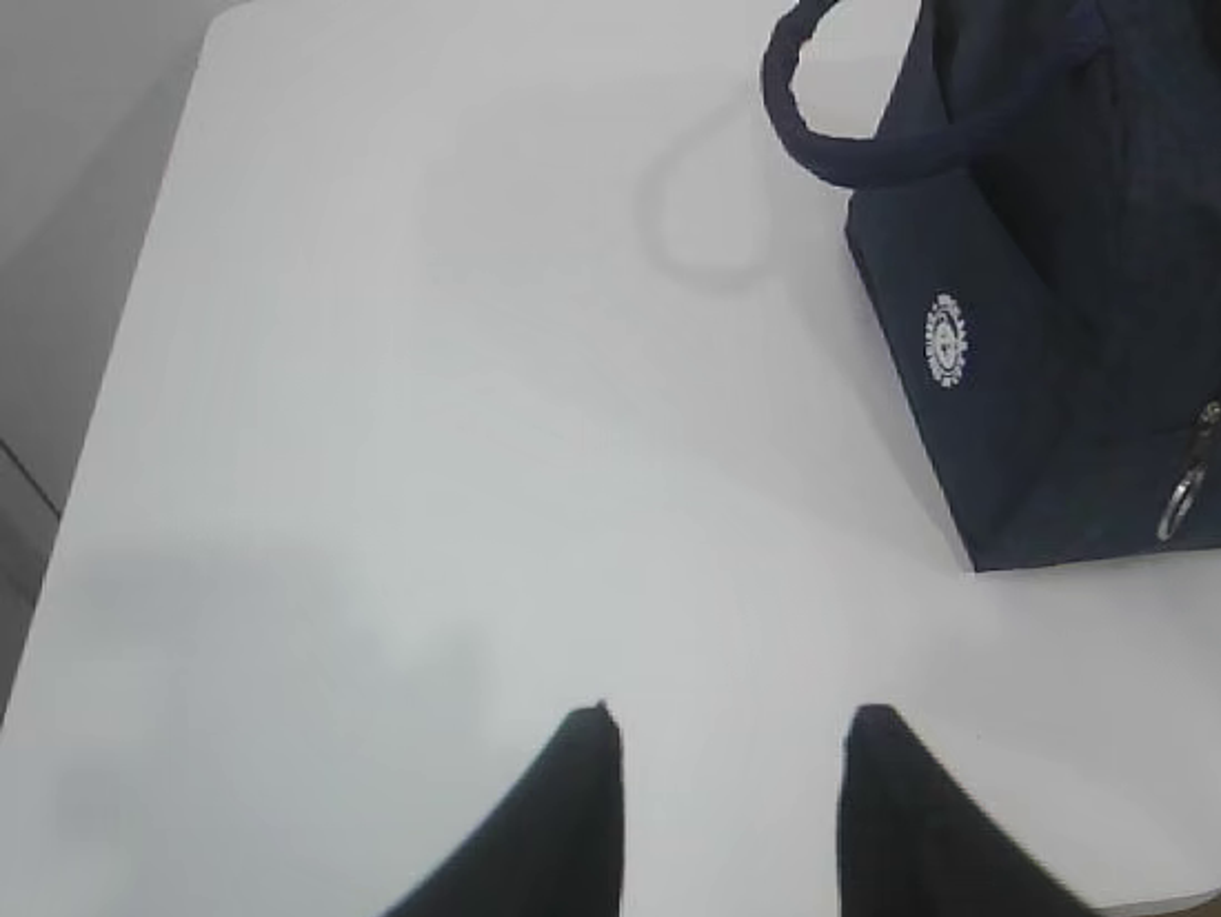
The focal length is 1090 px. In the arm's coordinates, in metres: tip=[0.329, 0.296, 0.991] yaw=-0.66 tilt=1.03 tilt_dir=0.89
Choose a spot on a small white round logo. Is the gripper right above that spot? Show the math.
Small white round logo: pixel (949, 343)
Spot straight below the gripper: below the picture
Error right in the picture ~ 0.094 m
Error up in the picture ~ 0.259 m
Picture right, in the arm's axes = (cos(yaw), sin(yaw)) = (cos(-0.66), sin(-0.66)) = (0.790, -0.613)
Picture up, in the arm's axes = (-sin(yaw), cos(yaw)) = (0.613, 0.790)
Move = error right * picture right + error up * picture up = 0.094 * (0.790, -0.613) + 0.259 * (0.613, 0.790) = (0.233, 0.147) m
Goal = tip + move = (0.329, 0.296) + (0.233, 0.147) = (0.562, 0.443) m
Distance to move = sqrt(0.233**2 + 0.147**2) = 0.275 m
Lined up (within 0.02 m)? 0.275 >= 0.02, so no
